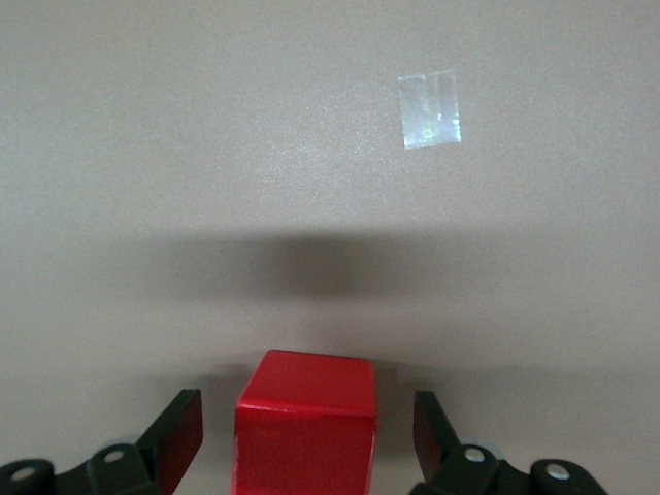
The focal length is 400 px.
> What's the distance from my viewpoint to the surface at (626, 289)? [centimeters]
About 17 cm
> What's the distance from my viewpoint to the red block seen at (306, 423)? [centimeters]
About 13 cm
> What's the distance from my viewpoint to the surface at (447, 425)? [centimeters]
About 12 cm
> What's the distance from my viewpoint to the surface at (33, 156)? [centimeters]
About 17 cm
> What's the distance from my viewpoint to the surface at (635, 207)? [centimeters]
About 17 cm
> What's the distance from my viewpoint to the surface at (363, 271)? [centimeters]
About 18 cm
